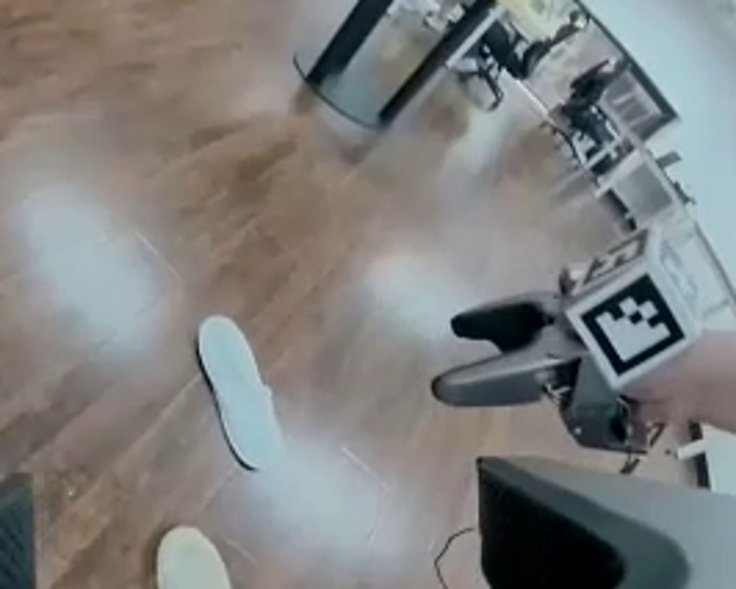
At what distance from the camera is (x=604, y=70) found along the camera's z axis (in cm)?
463.6

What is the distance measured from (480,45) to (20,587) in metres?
4.540

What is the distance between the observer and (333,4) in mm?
2606

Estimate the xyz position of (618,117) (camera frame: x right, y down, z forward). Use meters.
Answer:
(3.581, -2.343, 5.416)

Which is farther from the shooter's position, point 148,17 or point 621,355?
point 148,17

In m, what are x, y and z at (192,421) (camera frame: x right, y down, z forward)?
(-0.321, 0.248, 0.724)

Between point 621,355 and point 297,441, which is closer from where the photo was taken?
point 621,355

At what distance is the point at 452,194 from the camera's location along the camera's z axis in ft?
6.726

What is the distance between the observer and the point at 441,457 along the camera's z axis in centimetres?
113.8

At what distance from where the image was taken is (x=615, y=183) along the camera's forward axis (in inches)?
226.09

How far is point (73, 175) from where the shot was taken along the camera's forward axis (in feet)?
2.490

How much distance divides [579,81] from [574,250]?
313.2 cm

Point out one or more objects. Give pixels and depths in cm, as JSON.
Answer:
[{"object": "slipper", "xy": [236, 394], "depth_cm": 80.1}]

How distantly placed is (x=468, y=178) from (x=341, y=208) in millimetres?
1211

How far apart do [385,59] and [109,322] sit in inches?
100.22

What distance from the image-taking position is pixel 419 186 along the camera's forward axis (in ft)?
6.047

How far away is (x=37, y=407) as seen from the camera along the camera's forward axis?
1.763 ft

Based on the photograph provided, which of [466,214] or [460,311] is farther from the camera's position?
[466,214]
